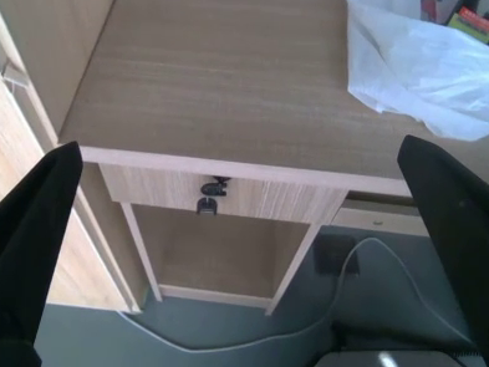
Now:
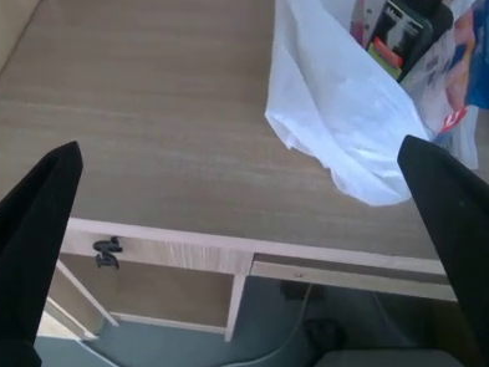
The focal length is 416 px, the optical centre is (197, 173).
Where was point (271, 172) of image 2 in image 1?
[365, 120]
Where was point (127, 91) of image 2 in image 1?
[221, 51]
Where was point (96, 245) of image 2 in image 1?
[203, 188]
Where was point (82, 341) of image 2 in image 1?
[127, 315]
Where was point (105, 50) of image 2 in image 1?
[193, 16]
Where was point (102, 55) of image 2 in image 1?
[192, 20]
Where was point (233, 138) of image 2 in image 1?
[326, 92]
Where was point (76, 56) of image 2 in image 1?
[168, 21]
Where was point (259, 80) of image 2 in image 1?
[341, 43]
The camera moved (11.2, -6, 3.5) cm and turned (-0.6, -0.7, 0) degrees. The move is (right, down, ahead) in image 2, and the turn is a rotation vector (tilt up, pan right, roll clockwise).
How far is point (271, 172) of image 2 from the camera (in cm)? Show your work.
Match in image 1: (365, 120)
Lens distortion: small
Corrected for the turn = (365, 120) rotated by (0.6, 0.7, 0) degrees = (371, 115)
Parallax in x = 371 - 271 = 100 px
Pixels from centre = 371 - 197 = 174 px
Depth = (focal length * move right - pixels from centre * move ahead) / parallax = (416 * 11.2 - 174 * 3.5) / 100 = (4659.2 - 609) / 100 = 4050.2 / 100 = 40.5 cm
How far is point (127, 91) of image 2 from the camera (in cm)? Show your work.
Match in image 1: (221, 51)
Lens distortion: small
Corrected for the turn = (221, 51) rotated by (0.6, 0.7, 0) degrees = (226, 46)
Parallax in x = 226 - 127 = 99 px
Pixels from centre = 226 - 197 = 29 px
Depth = (focal length * move right - pixels from centre * move ahead) / parallax = (416 * 11.2 - 29 * 3.5) / 99 = (4659.2 - 101.5) / 99 = 4557.7 / 99 = 46.0 cm
